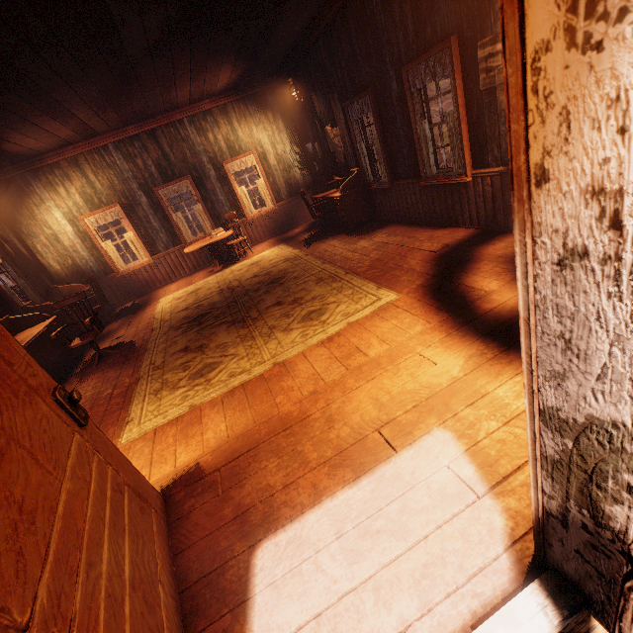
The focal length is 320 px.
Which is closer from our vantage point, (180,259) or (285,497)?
(285,497)

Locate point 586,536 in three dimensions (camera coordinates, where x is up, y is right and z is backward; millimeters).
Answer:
(-722, 885, -1039)

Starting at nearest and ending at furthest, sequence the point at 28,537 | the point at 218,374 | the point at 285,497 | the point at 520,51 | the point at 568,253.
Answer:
1. the point at 520,51
2. the point at 568,253
3. the point at 28,537
4. the point at 285,497
5. the point at 218,374

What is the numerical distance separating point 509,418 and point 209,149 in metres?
9.61

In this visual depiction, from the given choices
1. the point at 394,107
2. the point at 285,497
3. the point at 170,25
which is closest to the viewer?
the point at 285,497

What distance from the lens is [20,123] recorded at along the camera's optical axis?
5434mm

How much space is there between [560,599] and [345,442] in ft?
4.37

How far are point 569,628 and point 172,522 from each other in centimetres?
227

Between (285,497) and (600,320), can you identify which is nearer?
(600,320)

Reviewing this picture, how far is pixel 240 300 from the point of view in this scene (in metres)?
5.73

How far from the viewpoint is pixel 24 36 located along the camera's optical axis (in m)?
3.43

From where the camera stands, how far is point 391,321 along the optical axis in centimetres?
351

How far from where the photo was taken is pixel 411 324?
332cm

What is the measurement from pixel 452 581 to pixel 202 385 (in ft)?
9.73

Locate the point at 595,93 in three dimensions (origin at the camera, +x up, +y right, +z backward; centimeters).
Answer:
(36, 45, -51)

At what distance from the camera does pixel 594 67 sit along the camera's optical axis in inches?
19.4

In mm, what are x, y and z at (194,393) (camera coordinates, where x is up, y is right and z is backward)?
(-864, -1376, -3566)

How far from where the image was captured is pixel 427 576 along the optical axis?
1.50 metres

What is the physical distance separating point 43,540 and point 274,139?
1017cm

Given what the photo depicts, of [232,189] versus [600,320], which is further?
[232,189]

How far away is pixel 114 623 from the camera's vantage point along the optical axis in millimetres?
1235

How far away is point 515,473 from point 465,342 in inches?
49.0

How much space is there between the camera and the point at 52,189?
311 inches
